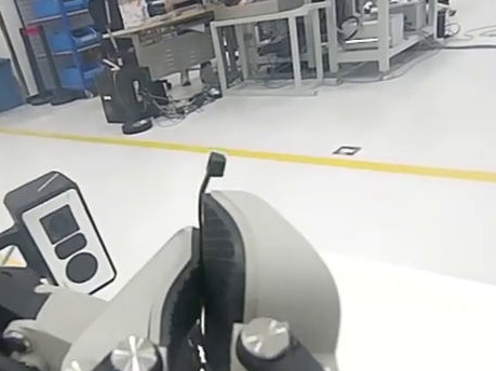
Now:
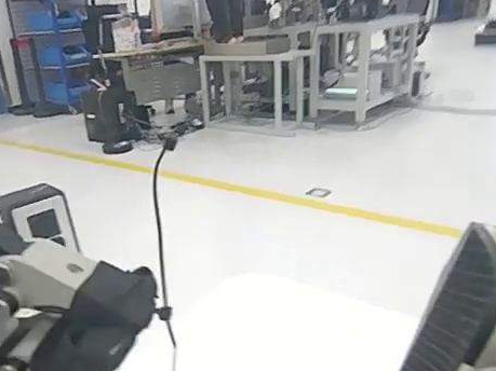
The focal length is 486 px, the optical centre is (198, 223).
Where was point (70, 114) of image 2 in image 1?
[87, 98]
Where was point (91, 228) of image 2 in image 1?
[115, 214]
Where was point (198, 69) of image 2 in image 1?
[210, 36]
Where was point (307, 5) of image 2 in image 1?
out of view
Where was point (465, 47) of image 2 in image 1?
out of view
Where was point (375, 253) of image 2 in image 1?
[411, 208]
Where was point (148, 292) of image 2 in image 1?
moved
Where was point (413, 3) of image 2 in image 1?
out of view
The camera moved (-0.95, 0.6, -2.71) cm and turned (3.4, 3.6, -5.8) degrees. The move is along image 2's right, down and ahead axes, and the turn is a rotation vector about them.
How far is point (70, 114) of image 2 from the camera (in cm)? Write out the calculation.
Match in image 1: (87, 98)
Lens distortion: small
With the camera's turn undone = (87, 98) rotated by (-3.4, -3.6, 5.8) degrees = (68, 115)
Parallax in x = 68 - 70 = -2 px, too small to triangulate
Depth by eye ~ 504.0 cm
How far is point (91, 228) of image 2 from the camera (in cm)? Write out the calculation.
Match in image 1: (115, 214)
Lens distortion: small
With the camera's turn undone = (115, 214) rotated by (-3.4, -3.6, 5.8) degrees = (83, 233)
Parallax in x = 83 - 91 = -8 px, too small to triangulate
Depth by eye ~ 252.6 cm
